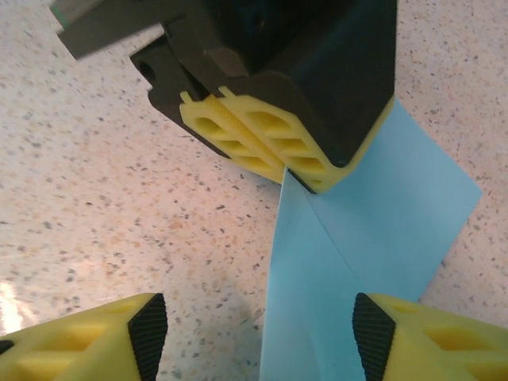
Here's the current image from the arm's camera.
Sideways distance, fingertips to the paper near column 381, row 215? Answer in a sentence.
Seen from the wrist camera, the paper near column 381, row 215 is offset from the fingertips by 0.067 metres to the right.
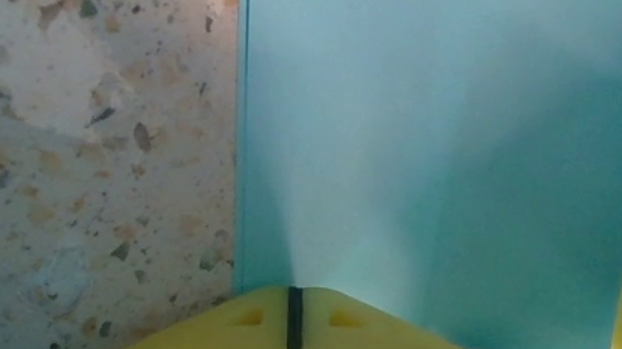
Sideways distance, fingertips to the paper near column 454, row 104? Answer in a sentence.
Seen from the wrist camera, the paper near column 454, row 104 is offset from the fingertips by 0.028 metres to the right.
